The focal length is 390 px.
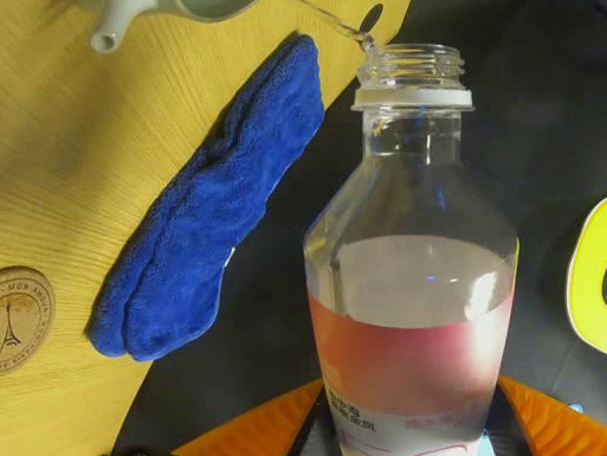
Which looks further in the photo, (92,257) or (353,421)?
(92,257)

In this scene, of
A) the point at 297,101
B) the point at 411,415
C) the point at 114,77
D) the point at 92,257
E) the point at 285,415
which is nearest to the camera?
the point at 411,415

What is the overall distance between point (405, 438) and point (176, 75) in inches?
9.11

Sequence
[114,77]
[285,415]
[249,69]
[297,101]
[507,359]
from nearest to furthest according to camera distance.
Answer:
[285,415], [114,77], [249,69], [297,101], [507,359]

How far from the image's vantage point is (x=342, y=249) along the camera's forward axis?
9.2 centimetres

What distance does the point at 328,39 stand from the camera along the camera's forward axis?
1.129ft

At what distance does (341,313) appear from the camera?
0.09 meters

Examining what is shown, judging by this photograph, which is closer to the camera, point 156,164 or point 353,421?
point 353,421

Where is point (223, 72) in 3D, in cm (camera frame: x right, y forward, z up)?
(-6.3, 24.2, 12.0)

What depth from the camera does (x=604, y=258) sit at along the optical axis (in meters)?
0.44

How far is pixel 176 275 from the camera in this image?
30.9 cm

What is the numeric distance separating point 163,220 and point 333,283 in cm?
21.1

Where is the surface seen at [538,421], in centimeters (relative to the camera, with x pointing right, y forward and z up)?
(6.7, 8.6, -7.0)

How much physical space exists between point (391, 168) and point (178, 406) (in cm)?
48.5

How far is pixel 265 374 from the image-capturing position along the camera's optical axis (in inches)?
17.30

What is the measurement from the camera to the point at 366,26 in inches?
15.72

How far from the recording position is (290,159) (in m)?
0.41

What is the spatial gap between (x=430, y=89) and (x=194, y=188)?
227 mm

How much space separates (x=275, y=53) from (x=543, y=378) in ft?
1.82

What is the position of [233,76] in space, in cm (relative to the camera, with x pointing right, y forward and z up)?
(-5.8, 25.7, 12.3)

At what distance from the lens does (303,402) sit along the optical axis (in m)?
0.12

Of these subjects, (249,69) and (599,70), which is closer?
(249,69)

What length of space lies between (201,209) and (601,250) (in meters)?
0.55
